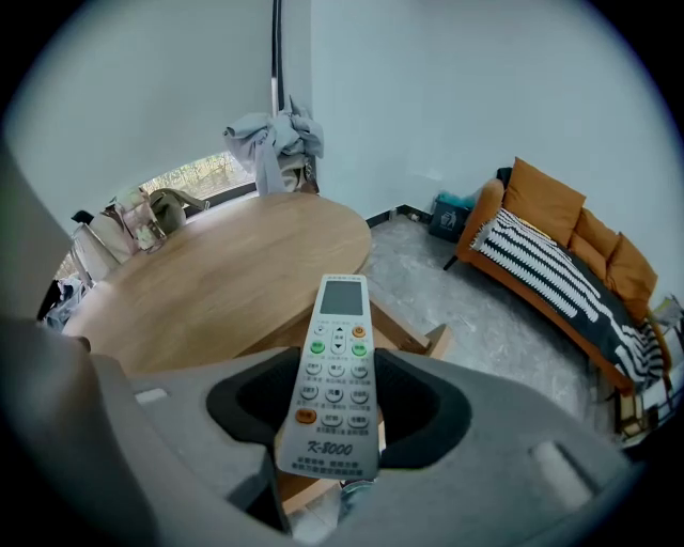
the open wooden drawer located at [412, 340] range from camera: 0.22 m.
range to the spot at pixel [408, 197]: 1.28 m.
the white remote control located at [336, 368] camera range: 0.09 m.
the spot at pixel [341, 159] camera depth: 0.70 m.
